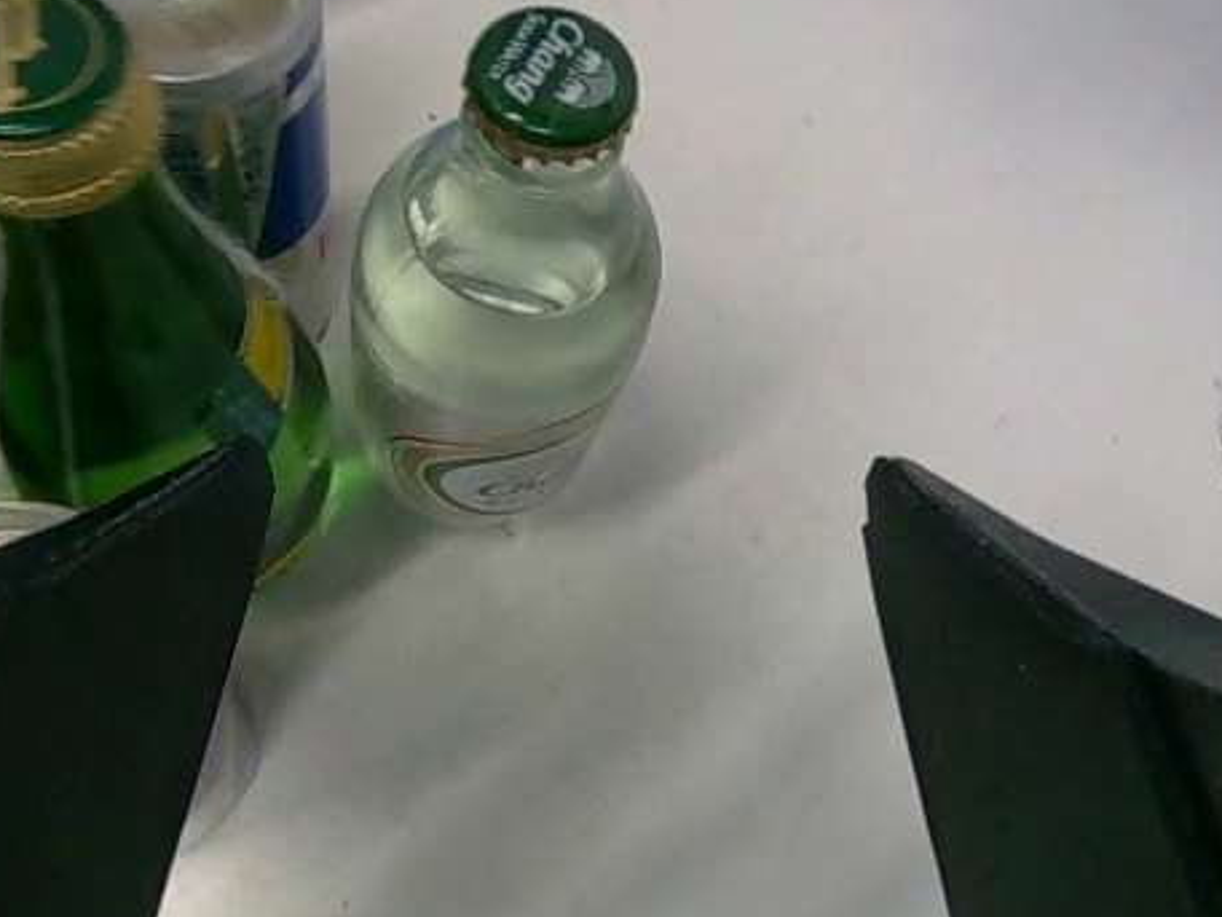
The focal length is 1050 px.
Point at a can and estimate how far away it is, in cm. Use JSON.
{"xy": [218, 1], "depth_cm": 19.1}
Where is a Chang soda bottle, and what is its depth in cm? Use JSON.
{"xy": [510, 250], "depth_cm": 19.0}
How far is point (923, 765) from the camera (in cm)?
12.2
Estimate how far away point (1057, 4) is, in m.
0.446
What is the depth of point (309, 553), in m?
0.287
